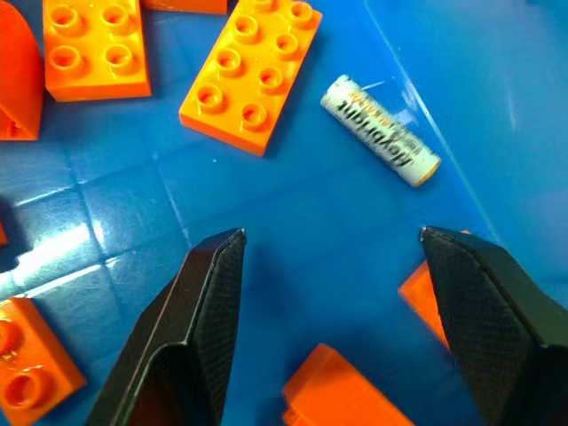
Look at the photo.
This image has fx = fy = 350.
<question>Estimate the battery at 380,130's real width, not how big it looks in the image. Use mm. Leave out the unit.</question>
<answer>13</answer>
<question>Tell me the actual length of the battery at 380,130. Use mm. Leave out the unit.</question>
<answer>47</answer>
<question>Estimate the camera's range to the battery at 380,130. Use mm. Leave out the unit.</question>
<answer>121</answer>
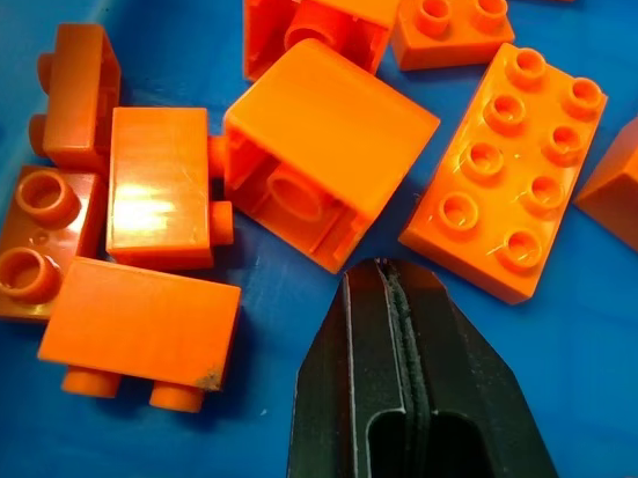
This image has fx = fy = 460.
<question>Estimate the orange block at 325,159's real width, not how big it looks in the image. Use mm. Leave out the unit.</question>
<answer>33</answer>
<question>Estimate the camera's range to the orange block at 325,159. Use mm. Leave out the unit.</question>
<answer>82</answer>
